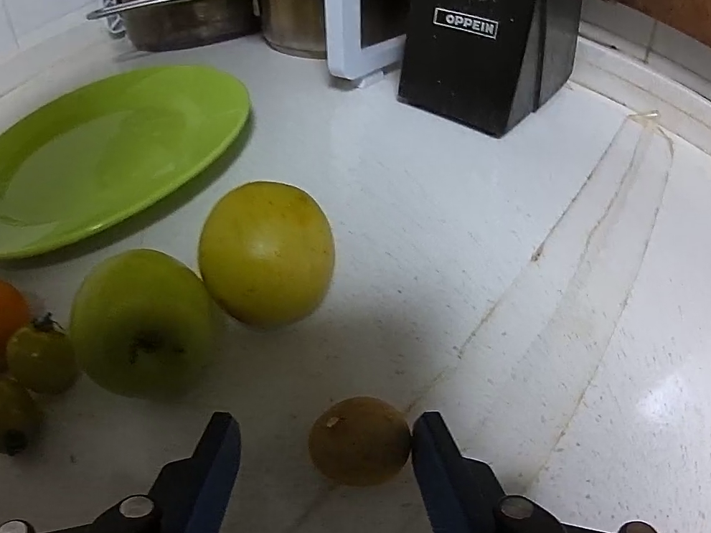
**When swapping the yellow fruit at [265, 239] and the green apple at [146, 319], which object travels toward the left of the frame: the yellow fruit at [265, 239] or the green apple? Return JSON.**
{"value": "the yellow fruit"}

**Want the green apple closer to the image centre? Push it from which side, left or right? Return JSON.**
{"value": "left"}

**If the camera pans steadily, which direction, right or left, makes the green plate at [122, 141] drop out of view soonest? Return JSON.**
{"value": "right"}

